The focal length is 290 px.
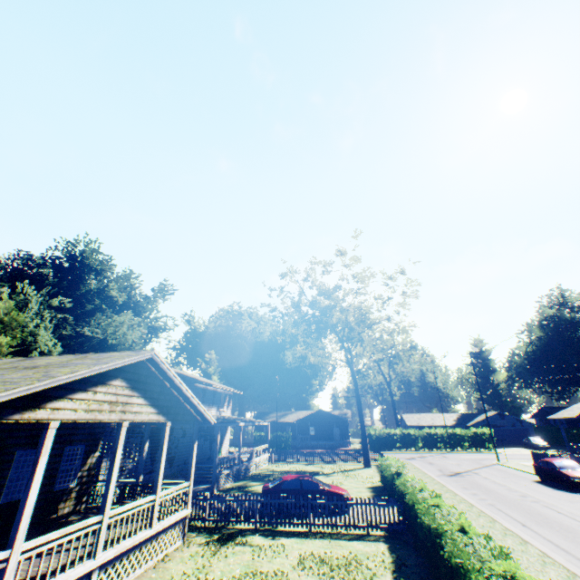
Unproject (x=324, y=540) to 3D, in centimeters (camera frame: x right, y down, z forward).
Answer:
(142, 1019, 1180)

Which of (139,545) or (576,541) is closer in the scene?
(139,545)

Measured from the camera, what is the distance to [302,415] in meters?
64.1

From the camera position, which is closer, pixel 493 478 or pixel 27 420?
pixel 27 420

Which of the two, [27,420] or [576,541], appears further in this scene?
[576,541]

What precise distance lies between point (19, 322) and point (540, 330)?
99.2m

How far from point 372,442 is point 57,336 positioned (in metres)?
47.4

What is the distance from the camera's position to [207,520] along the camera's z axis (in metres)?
13.8

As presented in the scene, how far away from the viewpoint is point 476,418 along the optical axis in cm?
5681

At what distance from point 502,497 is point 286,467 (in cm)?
1982

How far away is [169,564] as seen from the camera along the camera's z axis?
32.8 ft

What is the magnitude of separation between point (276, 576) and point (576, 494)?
69.5 feet

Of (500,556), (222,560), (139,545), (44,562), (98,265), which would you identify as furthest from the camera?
(98,265)

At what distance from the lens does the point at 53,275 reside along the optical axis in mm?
42125

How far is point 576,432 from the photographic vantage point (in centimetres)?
4375

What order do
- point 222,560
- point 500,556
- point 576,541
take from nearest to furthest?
point 500,556, point 222,560, point 576,541

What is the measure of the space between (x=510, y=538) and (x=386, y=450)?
37686mm

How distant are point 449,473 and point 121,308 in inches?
1865

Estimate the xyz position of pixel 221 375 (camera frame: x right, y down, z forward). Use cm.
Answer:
(-1867, 2337, 7912)

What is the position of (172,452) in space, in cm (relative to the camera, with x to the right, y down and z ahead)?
(-988, 1369, 2441)

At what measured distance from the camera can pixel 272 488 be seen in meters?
15.8

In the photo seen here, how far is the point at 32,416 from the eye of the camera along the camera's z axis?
21.5 feet

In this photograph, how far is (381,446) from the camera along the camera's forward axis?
155 feet
